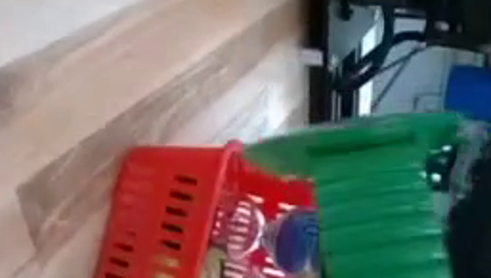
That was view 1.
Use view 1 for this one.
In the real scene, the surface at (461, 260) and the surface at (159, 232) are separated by 7 in, point to point.
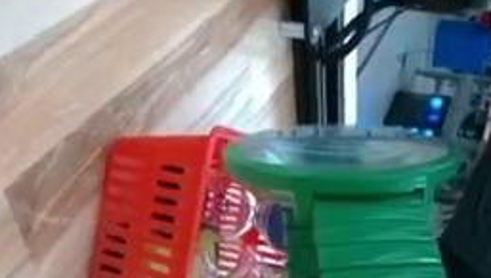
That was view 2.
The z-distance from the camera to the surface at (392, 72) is 182 in.
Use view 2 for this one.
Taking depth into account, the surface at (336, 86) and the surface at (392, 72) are 166 in apart.
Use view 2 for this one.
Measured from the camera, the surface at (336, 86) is 22 in away.
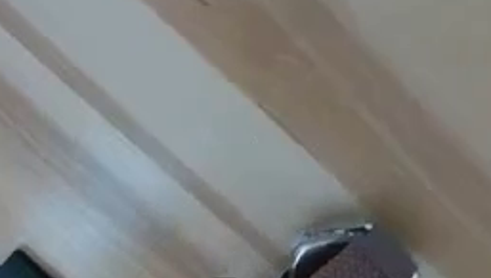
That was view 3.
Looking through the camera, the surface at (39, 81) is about 9 in away.
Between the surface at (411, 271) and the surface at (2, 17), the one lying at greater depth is the surface at (2, 17).
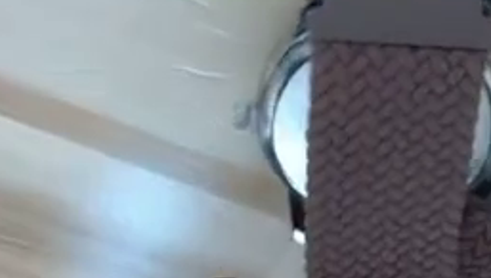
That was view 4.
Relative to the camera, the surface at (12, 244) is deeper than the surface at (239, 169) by 1 in.
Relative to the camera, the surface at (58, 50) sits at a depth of 4 in.
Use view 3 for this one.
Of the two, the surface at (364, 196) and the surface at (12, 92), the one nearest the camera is the surface at (364, 196).
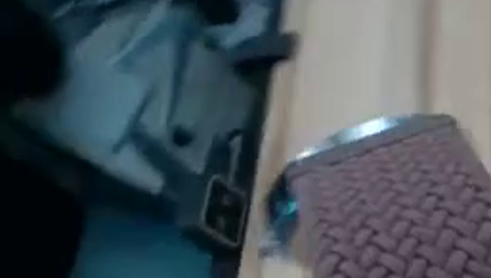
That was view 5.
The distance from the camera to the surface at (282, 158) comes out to 19 in.
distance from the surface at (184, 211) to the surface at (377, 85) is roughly 7 in
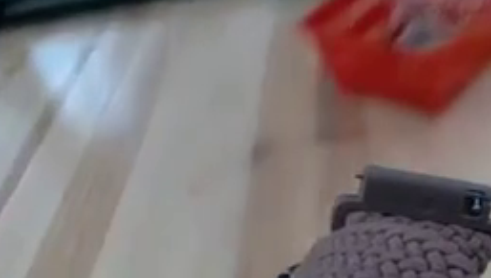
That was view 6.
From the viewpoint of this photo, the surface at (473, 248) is 3 in away.
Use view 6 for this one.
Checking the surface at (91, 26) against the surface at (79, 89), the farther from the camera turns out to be the surface at (91, 26).
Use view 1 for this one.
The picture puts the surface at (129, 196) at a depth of 11 in.
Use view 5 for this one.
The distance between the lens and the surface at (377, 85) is 19 in.
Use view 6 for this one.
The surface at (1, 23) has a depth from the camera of 29 in.
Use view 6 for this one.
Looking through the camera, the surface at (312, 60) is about 20 in away.
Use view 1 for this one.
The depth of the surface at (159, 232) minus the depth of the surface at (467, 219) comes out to 6 in.
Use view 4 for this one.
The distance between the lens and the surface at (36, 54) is 4 in.
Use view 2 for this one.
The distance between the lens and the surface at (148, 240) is 11 in.
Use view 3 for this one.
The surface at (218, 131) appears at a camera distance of 8 in.
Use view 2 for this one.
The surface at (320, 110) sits 21 in from the camera.
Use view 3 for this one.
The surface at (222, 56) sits 8 in from the camera.
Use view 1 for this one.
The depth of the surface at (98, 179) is 11 in.
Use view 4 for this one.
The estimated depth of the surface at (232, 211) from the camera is 5 in.
